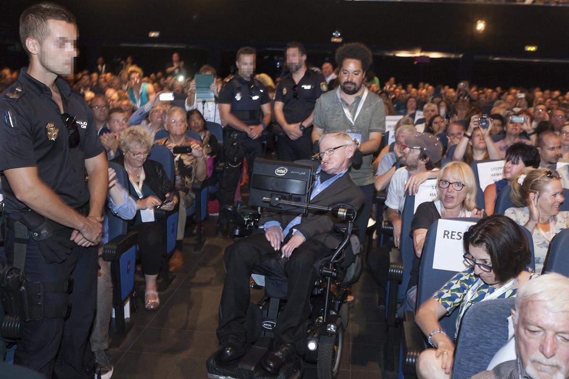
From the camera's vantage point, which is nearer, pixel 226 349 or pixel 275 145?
pixel 226 349

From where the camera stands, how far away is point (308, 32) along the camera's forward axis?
1543 cm

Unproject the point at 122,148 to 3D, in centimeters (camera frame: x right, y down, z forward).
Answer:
(-113, -28, 374)

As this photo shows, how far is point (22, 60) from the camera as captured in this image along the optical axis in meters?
13.4

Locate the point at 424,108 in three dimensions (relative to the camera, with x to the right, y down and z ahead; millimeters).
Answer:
(1857, -1072, 7117)

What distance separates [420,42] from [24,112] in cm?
1539

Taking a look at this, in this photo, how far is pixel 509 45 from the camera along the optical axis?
52.9ft

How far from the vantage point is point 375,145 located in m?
3.81

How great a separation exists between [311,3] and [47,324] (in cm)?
1400

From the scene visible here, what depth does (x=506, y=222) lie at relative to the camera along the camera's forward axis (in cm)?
206

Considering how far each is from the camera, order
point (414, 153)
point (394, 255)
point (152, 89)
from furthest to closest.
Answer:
point (152, 89)
point (414, 153)
point (394, 255)

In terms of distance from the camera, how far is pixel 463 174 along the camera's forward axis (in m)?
2.92

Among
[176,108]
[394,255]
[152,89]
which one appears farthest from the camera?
[152,89]

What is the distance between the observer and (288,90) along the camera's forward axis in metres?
4.99

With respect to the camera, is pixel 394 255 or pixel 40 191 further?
pixel 394 255

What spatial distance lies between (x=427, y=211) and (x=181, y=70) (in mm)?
8867

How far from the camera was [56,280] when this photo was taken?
2160 mm

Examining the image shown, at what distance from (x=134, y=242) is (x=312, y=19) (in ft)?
42.9

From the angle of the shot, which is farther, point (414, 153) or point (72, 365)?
point (414, 153)

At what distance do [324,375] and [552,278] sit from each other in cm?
152

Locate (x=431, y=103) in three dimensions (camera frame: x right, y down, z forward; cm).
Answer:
(210, -124, 767)

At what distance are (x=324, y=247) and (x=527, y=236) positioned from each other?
1.03 meters

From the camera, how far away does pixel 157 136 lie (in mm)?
5074
